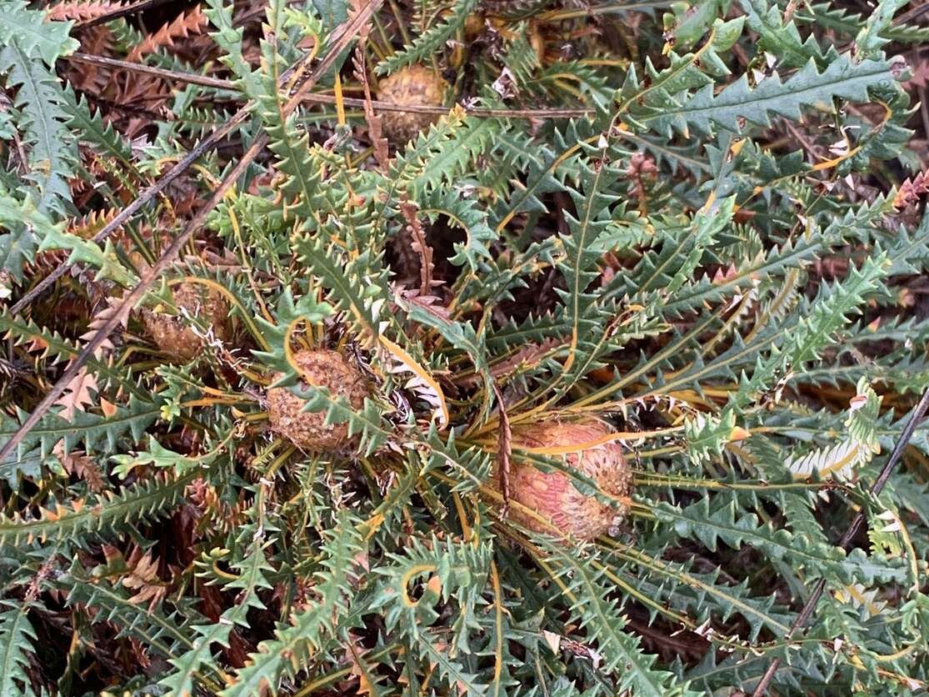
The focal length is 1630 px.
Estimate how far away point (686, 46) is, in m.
0.501
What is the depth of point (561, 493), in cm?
51.3
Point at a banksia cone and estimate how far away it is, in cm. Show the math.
Position in the image: (556, 484)
Edge pixels: (511, 450), (623, 507)
Size in the image = sqrt((623 - 511)^2 + (507 - 450)^2) = 126 px
Actual size ≈ 4.0 cm
Distance = focal length * actual size / size in the image = 1630 * 4.0 / 126 = 51.7 cm
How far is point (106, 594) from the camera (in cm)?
50.2
